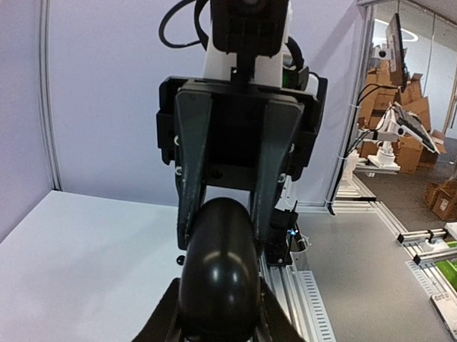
the glossy black oval charging case at pixel (219, 257) gripper-relative location = right by 0 mm, up by 28 mm and back by 9 mm
